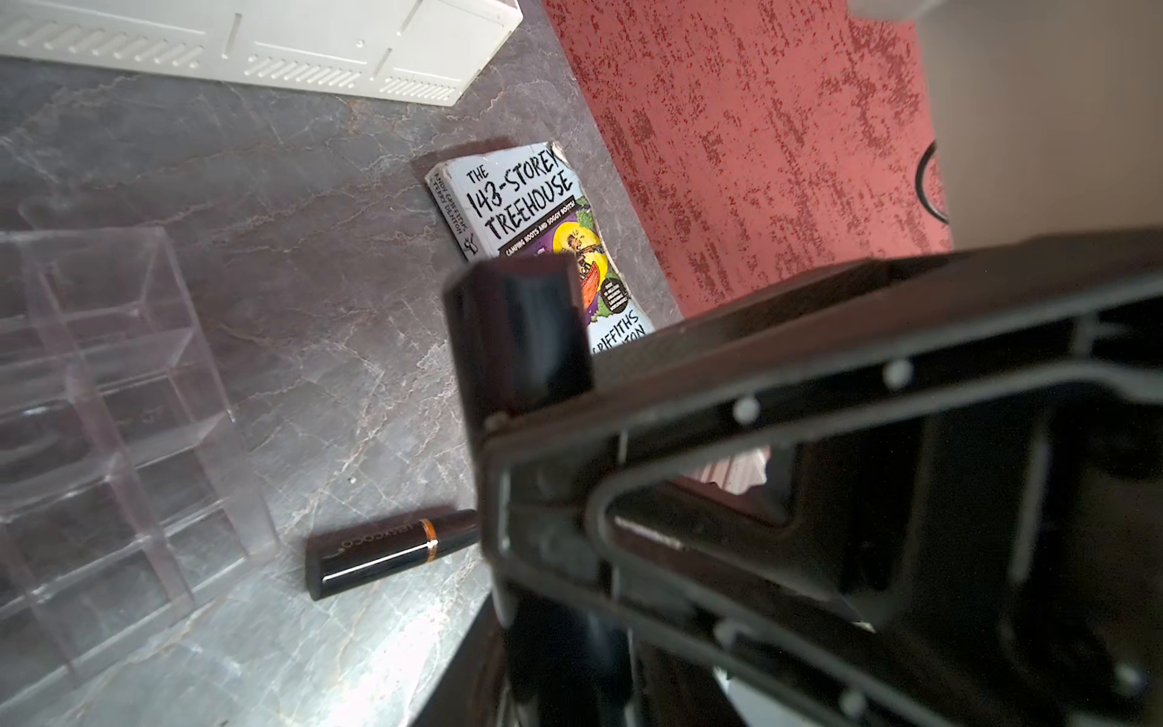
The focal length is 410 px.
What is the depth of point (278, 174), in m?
0.213
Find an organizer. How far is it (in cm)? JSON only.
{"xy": [135, 518], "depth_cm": 14.3}
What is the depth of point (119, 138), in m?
0.168
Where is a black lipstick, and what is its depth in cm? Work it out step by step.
Location: (345, 564)
Edge pixels: (385, 529), (398, 571)
Apparent span = √((398 - 385)² + (571 - 529)²) = 44 px
Actual span ≈ 1.9 cm
Distance from the camera = focal length × actual span / apparent span = 410 × 1.9 / 44 = 17.7 cm
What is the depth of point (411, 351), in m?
0.244
